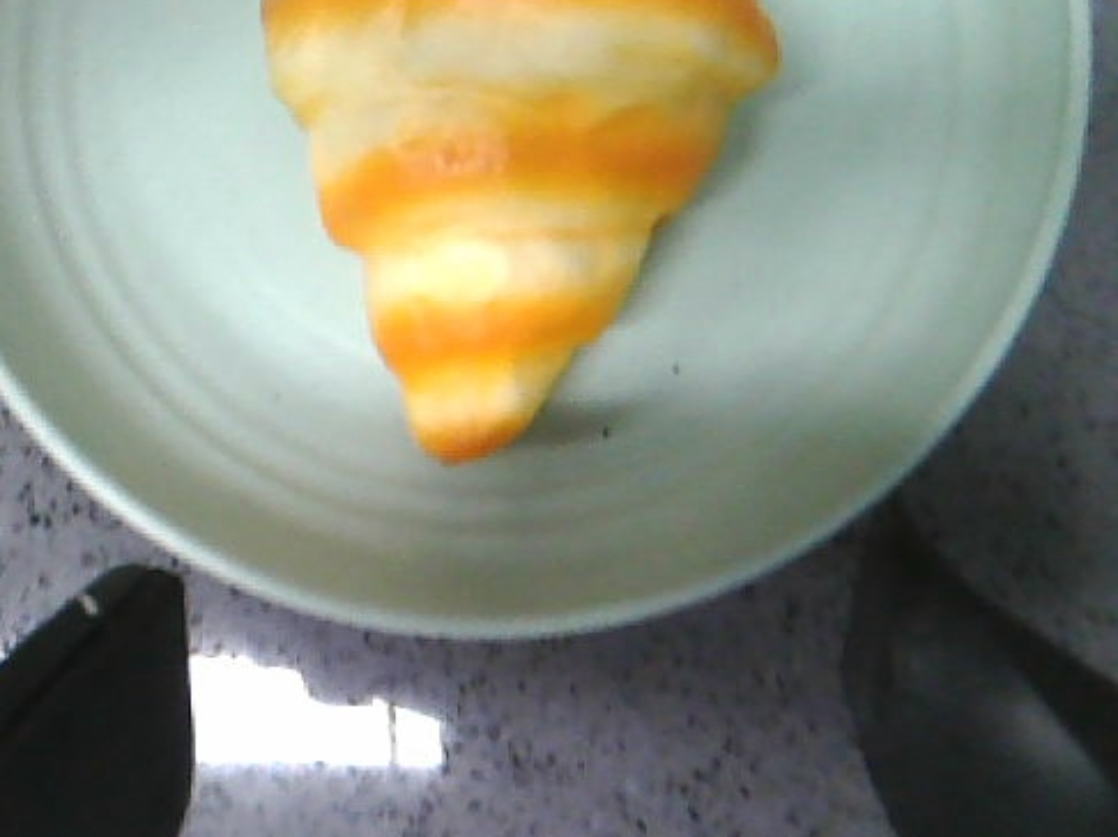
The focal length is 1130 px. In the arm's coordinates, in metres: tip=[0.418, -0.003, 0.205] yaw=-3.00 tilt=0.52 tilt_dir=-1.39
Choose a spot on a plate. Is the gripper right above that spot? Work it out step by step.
Plate: at (146, 286)
Where the gripper would land: (524, 595)
Gap right in the image: about -0.066 m
Gap up in the image: about 0.054 m
Image right, in the arm's axes = (cos(yaw), sin(yaw)) = (cos(-3.00), sin(-3.00)) = (-0.990, -0.141)
Image up, in the arm's axes = (-sin(yaw), cos(yaw)) = (0.141, -0.990)
Move = gap right * image right + gap up * image up = -0.066 * (-0.990, -0.141) + 0.054 * (0.141, -0.990) = (0.073, -0.044) m
Target = tip + move = (0.418, -0.003) + (0.073, -0.044) = (0.491, -0.047) m
Length of the move = sqrt(0.073^2 + (-0.044)^2) = 0.085 m
Lined up (within 0.02 m)? 0.085 >= 0.02, so no
